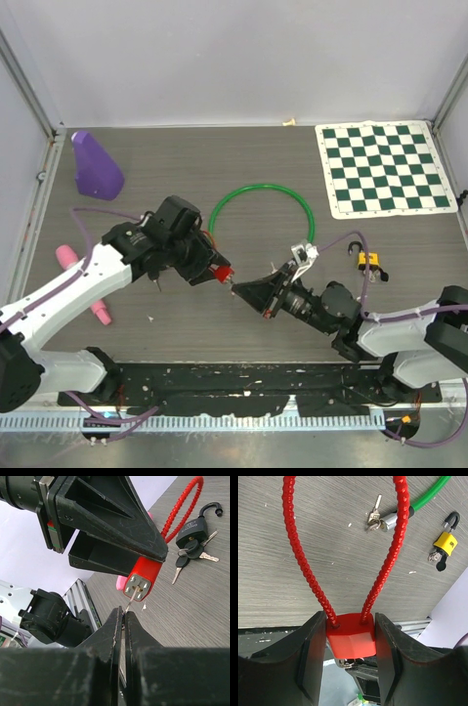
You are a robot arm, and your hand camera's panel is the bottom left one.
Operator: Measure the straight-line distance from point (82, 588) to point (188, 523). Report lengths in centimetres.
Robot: 40.5 centimetres.
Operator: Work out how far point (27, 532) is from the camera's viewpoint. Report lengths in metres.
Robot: 0.649 metres.
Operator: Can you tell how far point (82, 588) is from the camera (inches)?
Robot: 27.1 inches.
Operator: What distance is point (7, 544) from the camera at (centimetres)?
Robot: 64.6 centimetres.
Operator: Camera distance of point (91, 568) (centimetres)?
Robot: 19.4 centimetres.
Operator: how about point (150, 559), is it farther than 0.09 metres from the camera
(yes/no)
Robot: Yes.
